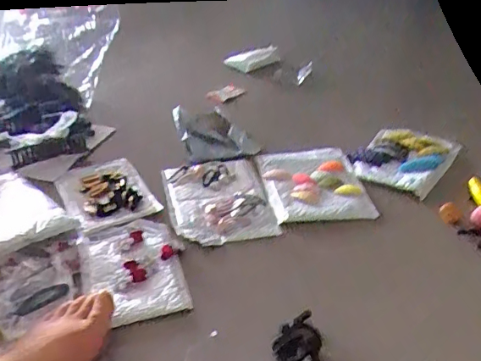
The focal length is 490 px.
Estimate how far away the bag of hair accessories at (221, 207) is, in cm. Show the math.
Edges: (168, 211), (266, 194)
True size: about 15.6 cm
Apparent size = sqrt((266 - 168)^2 + (211 - 194)^2) = 99 px
Distance from the camera = focal length * true size / apparent size = 490 * 15.6 / 99 = 77.2 cm
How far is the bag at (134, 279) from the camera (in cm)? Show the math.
Edges: (81, 274), (184, 249)
True size: about 13.6 cm
Apparent size = sqrt((184 - 81)^2 + (274 - 249)^2) = 106 px
Distance from the camera = focal length * true size / apparent size = 490 * 13.6 / 106 = 62.9 cm
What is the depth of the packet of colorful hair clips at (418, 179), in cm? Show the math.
Edges: (354, 171), (462, 145)
True size: about 19.7 cm
Apparent size = sqrt((462 - 354)^2 + (171 - 145)^2) = 111 px
Distance from the camera = focal length * true size / apparent size = 490 * 19.7 / 111 = 87.0 cm
